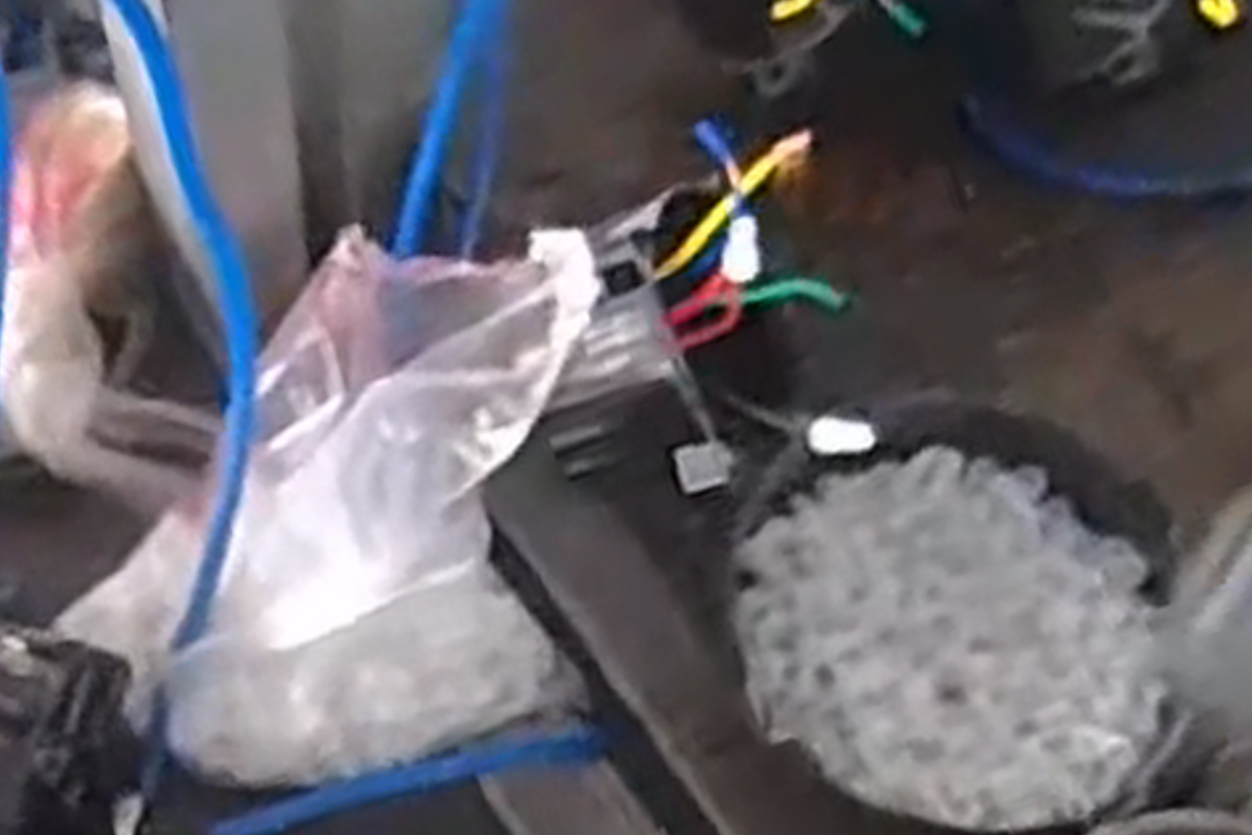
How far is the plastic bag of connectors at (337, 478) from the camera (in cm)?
61.9
